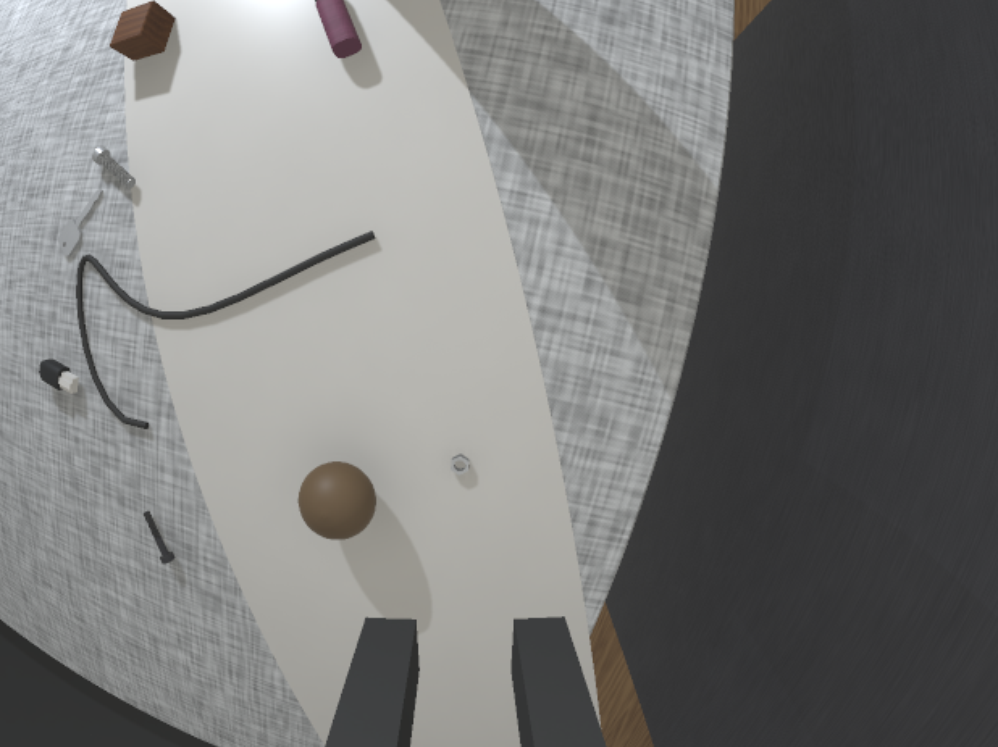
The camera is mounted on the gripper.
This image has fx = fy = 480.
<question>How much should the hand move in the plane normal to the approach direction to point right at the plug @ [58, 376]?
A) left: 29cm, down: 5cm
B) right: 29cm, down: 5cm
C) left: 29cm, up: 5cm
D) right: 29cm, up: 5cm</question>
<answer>C)</answer>
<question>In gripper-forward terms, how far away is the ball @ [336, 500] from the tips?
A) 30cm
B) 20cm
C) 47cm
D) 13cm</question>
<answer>D)</answer>
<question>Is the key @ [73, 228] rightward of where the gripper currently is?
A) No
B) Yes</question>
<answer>A)</answer>
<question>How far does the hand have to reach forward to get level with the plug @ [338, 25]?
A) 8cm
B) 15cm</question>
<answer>B)</answer>
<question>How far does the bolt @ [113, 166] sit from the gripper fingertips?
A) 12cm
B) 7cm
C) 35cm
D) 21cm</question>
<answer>C)</answer>
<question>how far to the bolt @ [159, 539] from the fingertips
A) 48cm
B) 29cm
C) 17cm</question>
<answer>B)</answer>
